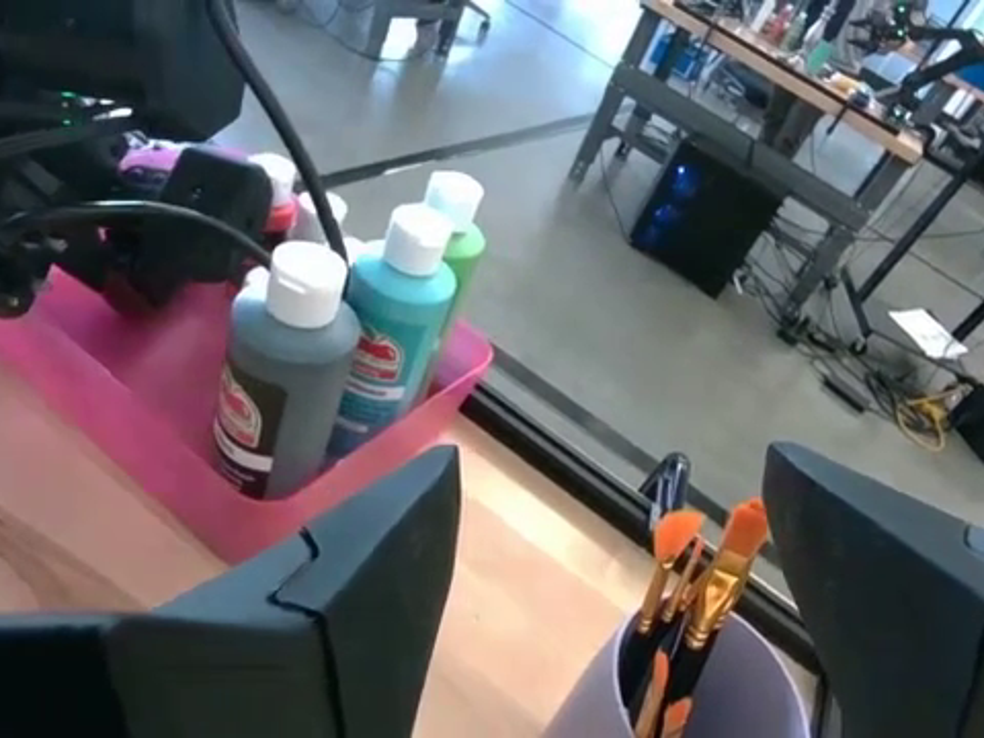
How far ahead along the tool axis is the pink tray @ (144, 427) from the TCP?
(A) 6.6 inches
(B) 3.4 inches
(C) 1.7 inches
(A) 6.6 inches
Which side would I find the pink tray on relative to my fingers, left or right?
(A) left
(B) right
(A) left
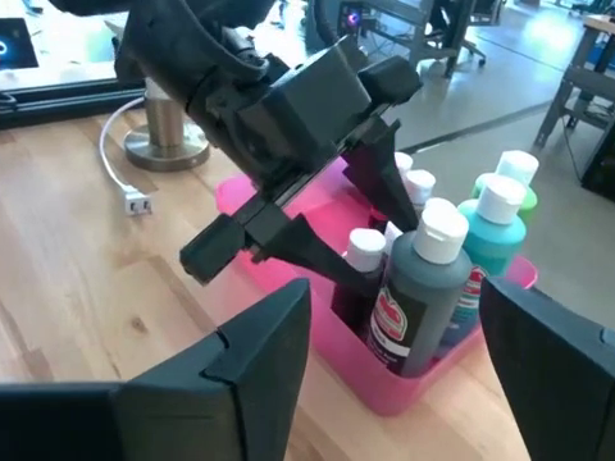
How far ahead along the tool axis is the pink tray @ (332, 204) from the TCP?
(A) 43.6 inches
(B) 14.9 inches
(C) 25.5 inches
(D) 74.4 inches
(B) 14.9 inches
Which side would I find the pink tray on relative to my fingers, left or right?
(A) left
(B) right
(A) left
